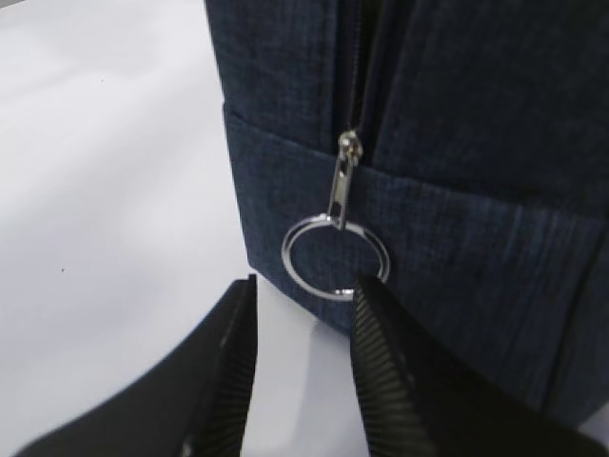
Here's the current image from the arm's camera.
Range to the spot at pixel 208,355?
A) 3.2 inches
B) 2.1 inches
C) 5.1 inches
A
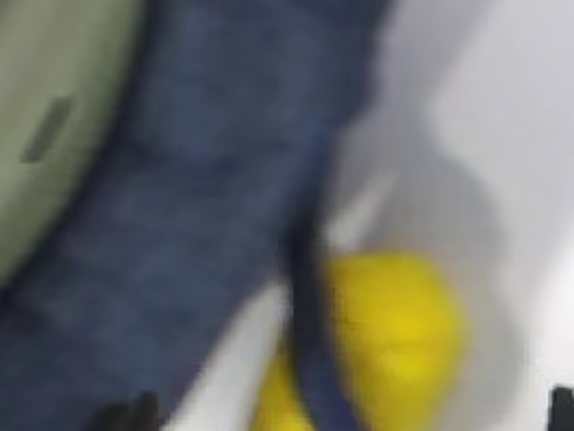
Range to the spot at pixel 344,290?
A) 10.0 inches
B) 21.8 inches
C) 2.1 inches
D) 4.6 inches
A
